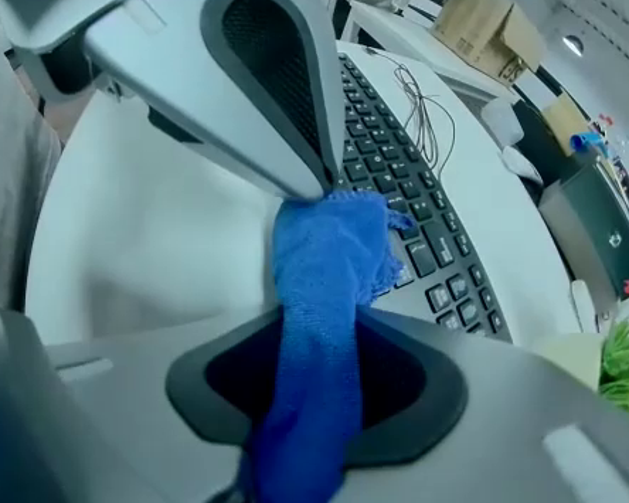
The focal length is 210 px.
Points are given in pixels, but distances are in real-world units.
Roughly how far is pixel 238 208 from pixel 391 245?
10.8 centimetres

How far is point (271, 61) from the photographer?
67 millimetres

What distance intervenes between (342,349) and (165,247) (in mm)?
121

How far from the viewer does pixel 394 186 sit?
150 millimetres

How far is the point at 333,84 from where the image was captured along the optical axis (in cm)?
7.5

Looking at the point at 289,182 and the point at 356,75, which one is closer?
the point at 289,182

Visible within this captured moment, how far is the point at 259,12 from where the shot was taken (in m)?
0.05

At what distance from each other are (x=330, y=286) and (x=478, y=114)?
1.660 ft

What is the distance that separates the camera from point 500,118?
0.924 feet

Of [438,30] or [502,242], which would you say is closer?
[502,242]

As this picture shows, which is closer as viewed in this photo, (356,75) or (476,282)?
(476,282)

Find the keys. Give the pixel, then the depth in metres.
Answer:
(412, 187), 0.152 metres

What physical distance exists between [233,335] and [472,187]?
0.28 m

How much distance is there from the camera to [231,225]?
5.49 inches

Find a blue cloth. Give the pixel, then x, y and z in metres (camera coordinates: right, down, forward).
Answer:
[320,313], at (0.003, 0.026, 0.091)

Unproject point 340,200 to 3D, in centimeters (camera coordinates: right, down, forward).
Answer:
(1.5, -2.8, 11.6)

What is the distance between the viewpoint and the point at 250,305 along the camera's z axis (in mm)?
128

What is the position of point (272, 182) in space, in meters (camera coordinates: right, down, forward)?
(-0.016, -0.025, 0.074)

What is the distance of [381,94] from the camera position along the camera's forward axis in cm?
23.8
